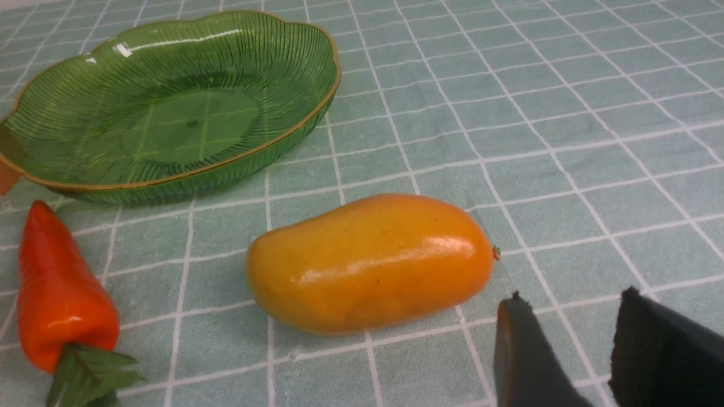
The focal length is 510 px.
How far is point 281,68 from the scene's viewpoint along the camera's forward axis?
45.2cm

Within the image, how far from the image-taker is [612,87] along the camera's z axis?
0.395m

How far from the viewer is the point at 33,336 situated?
22.4 centimetres

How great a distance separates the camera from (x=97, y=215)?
341mm

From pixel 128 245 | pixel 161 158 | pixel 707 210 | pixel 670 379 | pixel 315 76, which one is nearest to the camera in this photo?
pixel 670 379

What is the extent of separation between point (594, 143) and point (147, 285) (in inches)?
11.63

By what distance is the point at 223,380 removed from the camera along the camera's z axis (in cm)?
24.1

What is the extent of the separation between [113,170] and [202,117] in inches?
3.28

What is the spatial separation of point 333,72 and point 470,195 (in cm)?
14.6

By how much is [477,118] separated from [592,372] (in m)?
0.210

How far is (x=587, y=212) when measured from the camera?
299mm

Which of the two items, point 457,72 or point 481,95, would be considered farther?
point 457,72

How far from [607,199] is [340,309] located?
18.0cm

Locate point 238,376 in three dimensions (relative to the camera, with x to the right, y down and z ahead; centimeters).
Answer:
(-6.3, 7.7, 24.2)

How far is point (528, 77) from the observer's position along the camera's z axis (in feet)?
1.375

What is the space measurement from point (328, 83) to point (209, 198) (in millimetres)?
124

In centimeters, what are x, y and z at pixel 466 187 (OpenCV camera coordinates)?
(6.0, -1.6, 32.6)

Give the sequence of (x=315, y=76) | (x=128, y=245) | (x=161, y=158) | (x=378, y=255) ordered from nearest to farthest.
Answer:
(x=378, y=255)
(x=128, y=245)
(x=161, y=158)
(x=315, y=76)

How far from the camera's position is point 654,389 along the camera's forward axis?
0.321ft

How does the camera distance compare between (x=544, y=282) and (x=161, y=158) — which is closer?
(x=544, y=282)

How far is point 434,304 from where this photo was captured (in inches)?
9.29

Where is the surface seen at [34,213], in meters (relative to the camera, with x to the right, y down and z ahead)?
(-0.202, 0.001, 0.308)

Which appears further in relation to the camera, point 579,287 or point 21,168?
point 21,168
